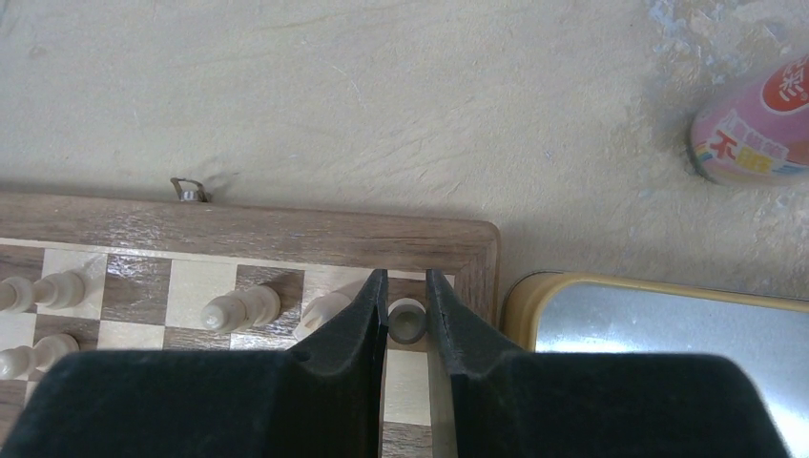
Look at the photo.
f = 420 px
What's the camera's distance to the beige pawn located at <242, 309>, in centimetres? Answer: around 15.0 centimetres
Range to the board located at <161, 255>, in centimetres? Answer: around 18.4 centimetres
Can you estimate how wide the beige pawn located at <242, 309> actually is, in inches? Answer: around 0.6 inches
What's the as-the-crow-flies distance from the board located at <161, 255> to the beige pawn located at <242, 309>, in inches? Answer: around 2.5 inches
